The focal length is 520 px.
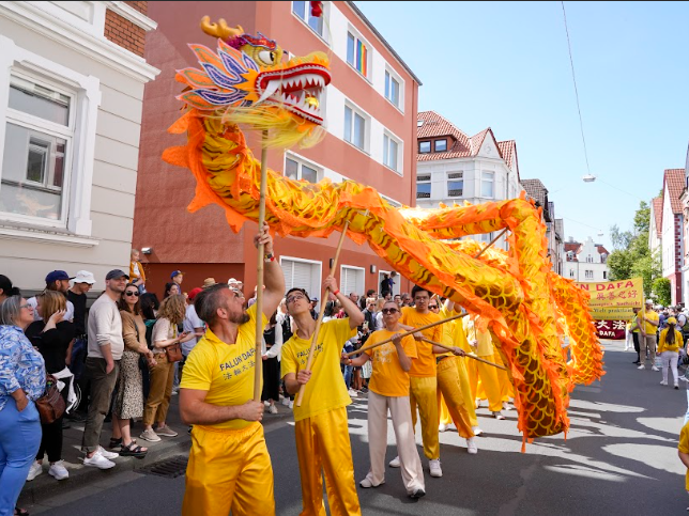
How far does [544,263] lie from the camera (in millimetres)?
4388

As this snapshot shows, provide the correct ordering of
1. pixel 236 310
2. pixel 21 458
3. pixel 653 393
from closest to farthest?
pixel 236 310, pixel 21 458, pixel 653 393

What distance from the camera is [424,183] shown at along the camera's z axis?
102 ft

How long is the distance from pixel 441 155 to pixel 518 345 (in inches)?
1106

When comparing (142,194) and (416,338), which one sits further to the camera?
(142,194)

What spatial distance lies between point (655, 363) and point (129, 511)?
612 inches

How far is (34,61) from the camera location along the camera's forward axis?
6.56 meters

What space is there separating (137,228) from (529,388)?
11.8m

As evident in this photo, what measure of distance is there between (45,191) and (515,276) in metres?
6.07

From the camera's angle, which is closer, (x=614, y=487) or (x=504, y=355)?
(x=504, y=355)

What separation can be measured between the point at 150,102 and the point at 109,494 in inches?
406

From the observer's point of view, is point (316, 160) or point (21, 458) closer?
point (21, 458)

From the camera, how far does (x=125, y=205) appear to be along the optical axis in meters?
7.87

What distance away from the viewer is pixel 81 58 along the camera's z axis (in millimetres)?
7164

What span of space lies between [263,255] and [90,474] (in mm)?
3235

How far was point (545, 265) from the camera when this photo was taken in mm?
4566

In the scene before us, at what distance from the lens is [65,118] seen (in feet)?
23.5

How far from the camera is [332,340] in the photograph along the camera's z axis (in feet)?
13.0

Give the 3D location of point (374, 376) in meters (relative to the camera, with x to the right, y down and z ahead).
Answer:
(0.29, 1.14, 5.01)

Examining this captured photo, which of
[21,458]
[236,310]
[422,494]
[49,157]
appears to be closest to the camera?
[236,310]

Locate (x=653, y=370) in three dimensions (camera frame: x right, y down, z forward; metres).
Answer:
(8.95, 3.26, 14.96)

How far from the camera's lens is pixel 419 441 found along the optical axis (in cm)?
667

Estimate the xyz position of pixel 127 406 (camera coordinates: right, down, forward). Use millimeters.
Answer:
(-2214, 1522, 5431)
